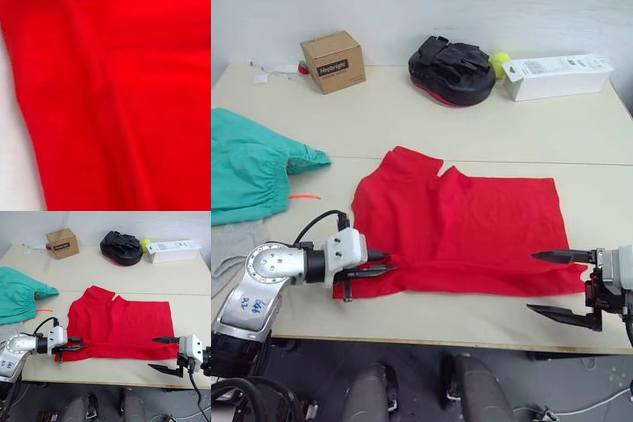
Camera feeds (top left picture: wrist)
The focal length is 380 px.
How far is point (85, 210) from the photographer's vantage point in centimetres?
16.7

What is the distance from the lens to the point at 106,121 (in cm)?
20.4

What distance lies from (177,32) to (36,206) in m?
0.160

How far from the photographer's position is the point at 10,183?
176 mm

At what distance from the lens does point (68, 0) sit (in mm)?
271

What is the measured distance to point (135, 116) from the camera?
20.7 cm

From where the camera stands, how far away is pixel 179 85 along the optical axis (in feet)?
0.760

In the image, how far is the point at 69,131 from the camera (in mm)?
196

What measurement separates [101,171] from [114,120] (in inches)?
1.26

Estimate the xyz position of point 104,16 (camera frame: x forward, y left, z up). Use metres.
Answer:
(0.269, 0.001, 0.061)

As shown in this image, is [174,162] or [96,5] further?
[96,5]

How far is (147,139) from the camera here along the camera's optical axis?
7.83 inches

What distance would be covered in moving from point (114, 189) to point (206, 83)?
3.80 inches

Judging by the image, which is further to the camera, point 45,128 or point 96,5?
point 96,5

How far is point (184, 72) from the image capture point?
24.0cm

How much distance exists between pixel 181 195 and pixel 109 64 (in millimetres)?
92

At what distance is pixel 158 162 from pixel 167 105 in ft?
0.129

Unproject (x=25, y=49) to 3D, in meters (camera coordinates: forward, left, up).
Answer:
(0.235, 0.049, 0.034)

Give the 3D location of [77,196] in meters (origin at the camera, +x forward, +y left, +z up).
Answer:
(0.171, 0.013, -0.041)

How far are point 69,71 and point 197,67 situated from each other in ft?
0.264
